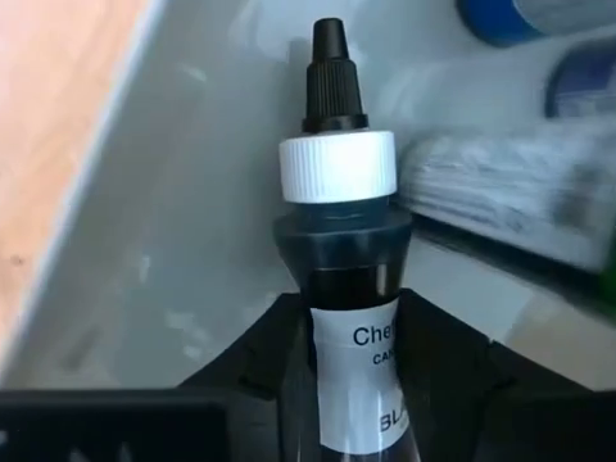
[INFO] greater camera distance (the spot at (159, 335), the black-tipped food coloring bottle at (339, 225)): spot at (159, 335)
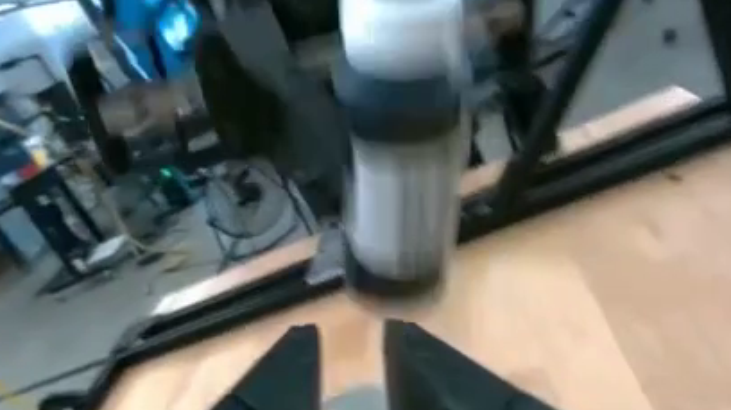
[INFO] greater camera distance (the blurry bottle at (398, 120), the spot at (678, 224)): spot at (678, 224)
